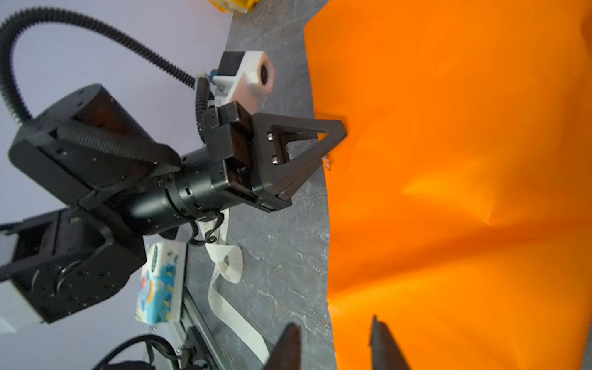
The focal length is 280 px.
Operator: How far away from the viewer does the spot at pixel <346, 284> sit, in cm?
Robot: 19.8 centimetres
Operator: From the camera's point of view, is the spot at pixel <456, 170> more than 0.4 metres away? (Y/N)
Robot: N
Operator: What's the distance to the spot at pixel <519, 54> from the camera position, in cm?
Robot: 13.4 centimetres
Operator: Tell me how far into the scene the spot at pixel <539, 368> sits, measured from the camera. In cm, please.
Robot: 12.7 centimetres
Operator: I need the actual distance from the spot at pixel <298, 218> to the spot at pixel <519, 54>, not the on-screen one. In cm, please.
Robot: 26.3 centimetres
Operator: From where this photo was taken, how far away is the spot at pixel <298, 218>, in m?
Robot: 0.346 metres
